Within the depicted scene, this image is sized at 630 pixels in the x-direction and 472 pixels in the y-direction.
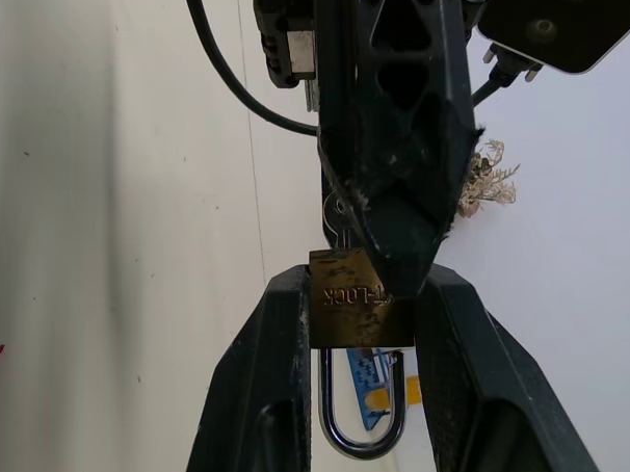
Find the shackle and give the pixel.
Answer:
(360, 429)

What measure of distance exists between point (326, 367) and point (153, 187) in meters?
0.19

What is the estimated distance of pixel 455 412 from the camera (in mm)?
64

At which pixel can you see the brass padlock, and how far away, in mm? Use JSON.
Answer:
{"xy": [353, 308], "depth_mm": 93}

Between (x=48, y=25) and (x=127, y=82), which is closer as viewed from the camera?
(x=48, y=25)

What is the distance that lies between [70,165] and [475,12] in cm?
18.7

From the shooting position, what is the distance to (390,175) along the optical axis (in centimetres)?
7.0

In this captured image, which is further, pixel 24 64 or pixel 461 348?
pixel 24 64

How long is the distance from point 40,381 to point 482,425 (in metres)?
0.16

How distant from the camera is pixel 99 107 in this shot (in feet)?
0.76

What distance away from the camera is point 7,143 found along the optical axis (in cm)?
16.8

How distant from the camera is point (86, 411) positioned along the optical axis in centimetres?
16.6

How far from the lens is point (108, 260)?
202 millimetres

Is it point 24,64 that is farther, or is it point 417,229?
point 24,64

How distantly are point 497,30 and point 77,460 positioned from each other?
215mm

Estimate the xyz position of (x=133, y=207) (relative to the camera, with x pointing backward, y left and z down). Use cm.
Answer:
(-23.2, 10.3, -1.6)

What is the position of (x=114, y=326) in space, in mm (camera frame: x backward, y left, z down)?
(-194, 96, 44)

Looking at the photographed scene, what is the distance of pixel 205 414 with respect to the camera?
6.1 centimetres

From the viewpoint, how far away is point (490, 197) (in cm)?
73.4
